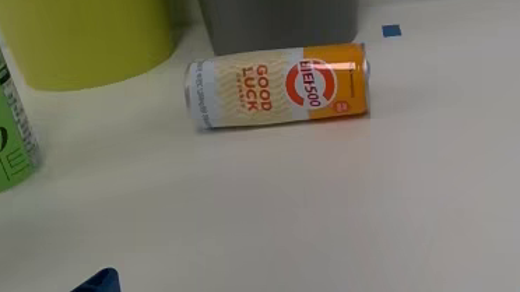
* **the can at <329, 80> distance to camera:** 388 millimeters
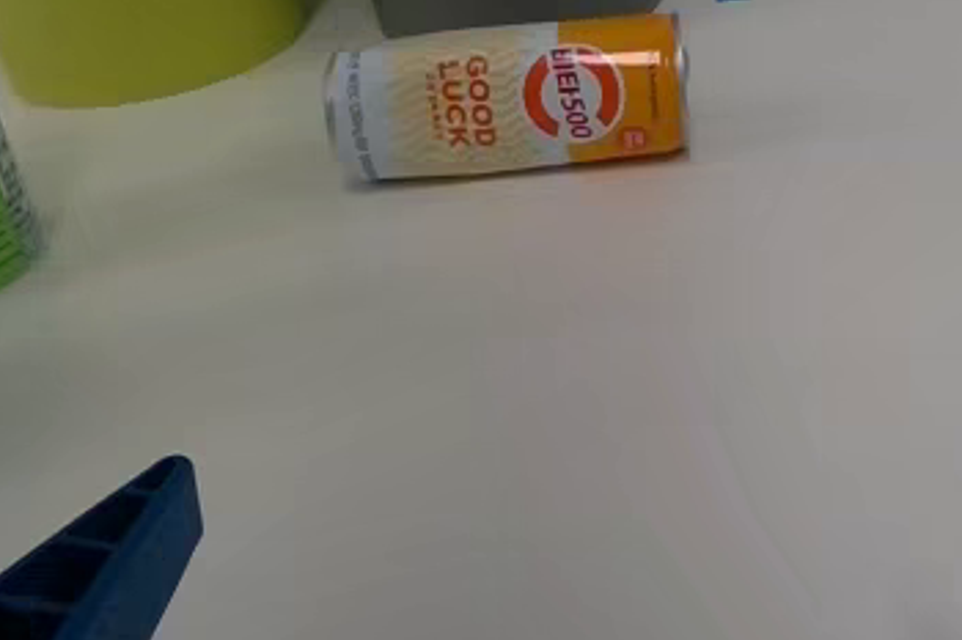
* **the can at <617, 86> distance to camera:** 387 millimeters
